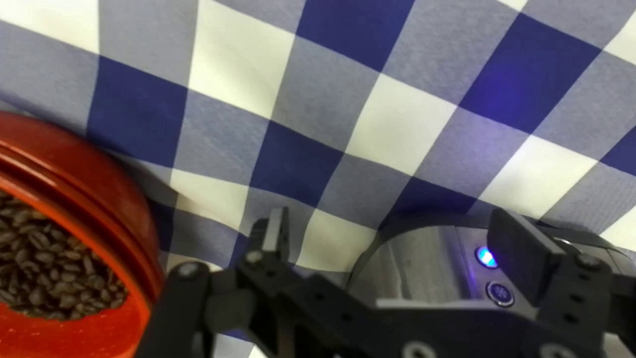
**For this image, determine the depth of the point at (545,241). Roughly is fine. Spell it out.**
Thirteen centimetres

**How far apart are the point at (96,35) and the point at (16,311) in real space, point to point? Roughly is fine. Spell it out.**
Seventeen centimetres

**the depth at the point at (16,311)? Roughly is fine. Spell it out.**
Twenty-one centimetres

